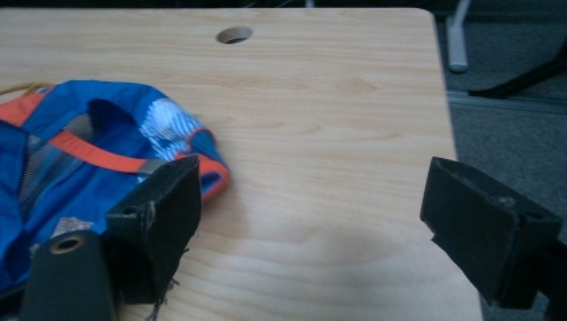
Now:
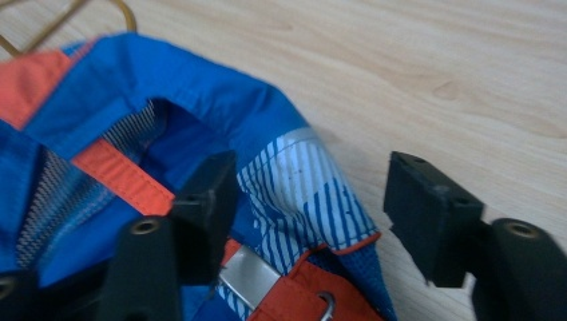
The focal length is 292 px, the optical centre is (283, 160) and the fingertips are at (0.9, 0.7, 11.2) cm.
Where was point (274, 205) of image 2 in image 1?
[160, 134]
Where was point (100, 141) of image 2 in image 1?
[64, 130]
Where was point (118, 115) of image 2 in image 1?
[72, 117]
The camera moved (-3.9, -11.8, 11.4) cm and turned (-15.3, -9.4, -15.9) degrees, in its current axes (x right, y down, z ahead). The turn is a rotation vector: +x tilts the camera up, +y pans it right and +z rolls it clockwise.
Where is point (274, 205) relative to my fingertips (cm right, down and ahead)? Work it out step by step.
Same point in image 1: (160, 134)
Lens distortion: small
With the camera's turn undone = (160, 134) rotated by (15.3, 9.4, 15.9) degrees = (229, 28)
Disparity in y = 28 − 205 = -177 px
Pixels from centre = 28 − 160 = -132 px
Depth = (focal length × move down − pixels from centre × move ahead) / disparity = (292 × (-11.8) − (-132) × 11.4) / (-177) = (-3445.6 − (-1504.8)) / (-177) = -1940.8 / (-177) = 11.0 cm
Right of the camera = (x − centre x) × depth / focal length = (274 − 283) × 11.0 / 292 = -0.3 cm
Down from the camera = (y − centre y) × depth / focal length = (205 − 160) × 11.0 / 292 = 1.7 cm
Offset = (right, down, depth) − fingertips = (-0.3, 1.7, 11.0) − (0.9, 0.7, 11.2) = (-1.2, 1.0, -0.2) cm
Would the fingertips close on that exact spot? yes
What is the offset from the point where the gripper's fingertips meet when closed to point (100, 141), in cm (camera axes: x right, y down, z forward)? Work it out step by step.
Same point in image 1: (64, 130)
Lens distortion: small
With the camera's turn undone = (64, 130) rotated by (15.3, 9.4, 15.9) degrees = (142, 2)
Disparity in y = 2 − 141 = -139 px
Pixels from centre = 2 − 160 = -158 px
Depth = (focal length × move down − pixels from centre × move ahead) / disparity = (292 × (-11.8) − (-158) × 11.4) / (-139) = (-3445.6 − (-1801.2)) / (-139) = -1644.4 / (-139) = 11.8 cm
Right of the camera = (x − centre x) × depth / focal length = (100 − 283) × 11.8 / 292 = -7.4 cm
Down from the camera = (y − centre y) × depth / focal length = (141 − 160) × 11.8 / 292 = -0.8 cm
Offset = (right, down, depth) − fingertips = (-7.4, -0.8, 11.8) − (0.9, 0.7, 11.2) = (-8.3, -1.5, 0.6) cm
Would the fingertips close on that exact spot? no
